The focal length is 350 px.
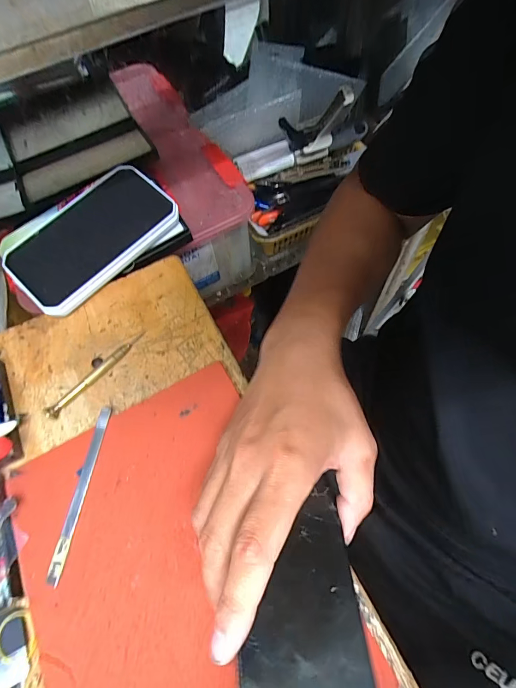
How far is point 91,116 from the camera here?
45.2 centimetres

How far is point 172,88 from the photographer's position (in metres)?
0.542

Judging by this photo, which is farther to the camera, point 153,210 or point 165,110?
point 165,110

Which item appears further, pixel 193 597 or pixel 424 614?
pixel 424 614

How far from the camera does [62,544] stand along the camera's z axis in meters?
0.266

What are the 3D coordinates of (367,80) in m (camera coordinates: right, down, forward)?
(0.161, -0.388, 0.523)

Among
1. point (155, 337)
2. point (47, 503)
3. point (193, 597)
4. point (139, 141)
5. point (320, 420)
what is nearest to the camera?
point (320, 420)

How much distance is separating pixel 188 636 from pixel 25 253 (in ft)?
1.199

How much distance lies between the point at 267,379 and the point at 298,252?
0.406 meters

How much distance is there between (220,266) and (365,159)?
0.810 feet

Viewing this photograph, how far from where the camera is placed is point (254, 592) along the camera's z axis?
0.544 feet

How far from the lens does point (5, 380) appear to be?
323 millimetres

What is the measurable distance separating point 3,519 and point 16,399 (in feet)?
0.345

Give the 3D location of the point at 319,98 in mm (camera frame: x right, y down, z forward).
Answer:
(90, -359, 518)

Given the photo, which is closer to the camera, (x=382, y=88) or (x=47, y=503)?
(x=47, y=503)

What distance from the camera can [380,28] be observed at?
51.0 centimetres

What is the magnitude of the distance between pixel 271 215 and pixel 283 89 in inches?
6.84

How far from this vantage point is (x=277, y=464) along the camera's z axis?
0.624 feet

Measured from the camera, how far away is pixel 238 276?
1.820 ft

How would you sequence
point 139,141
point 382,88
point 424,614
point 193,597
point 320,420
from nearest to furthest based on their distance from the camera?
1. point 320,420
2. point 193,597
3. point 424,614
4. point 139,141
5. point 382,88

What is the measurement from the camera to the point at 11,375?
334 millimetres

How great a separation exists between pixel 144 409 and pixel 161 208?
21.1 cm

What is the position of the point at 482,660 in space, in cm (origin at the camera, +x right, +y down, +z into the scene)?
(22.4, 31.5, 36.0)
